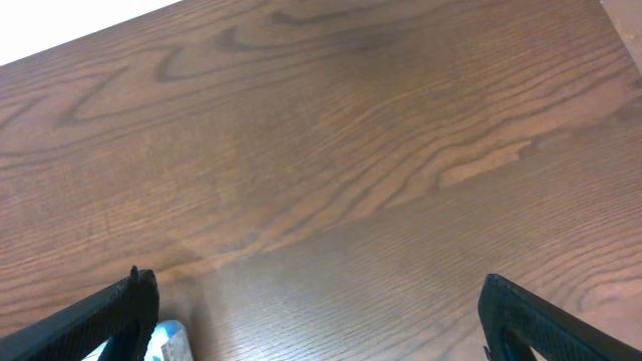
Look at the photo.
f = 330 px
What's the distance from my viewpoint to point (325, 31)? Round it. ~16 inches
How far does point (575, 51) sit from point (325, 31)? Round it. ~12 inches
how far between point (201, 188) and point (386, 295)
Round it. ~10 inches
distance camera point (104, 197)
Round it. ~16 inches
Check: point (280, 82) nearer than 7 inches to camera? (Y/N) N
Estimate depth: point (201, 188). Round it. ~16 inches
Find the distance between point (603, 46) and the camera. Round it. ~16 inches
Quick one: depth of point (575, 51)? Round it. ~16 inches
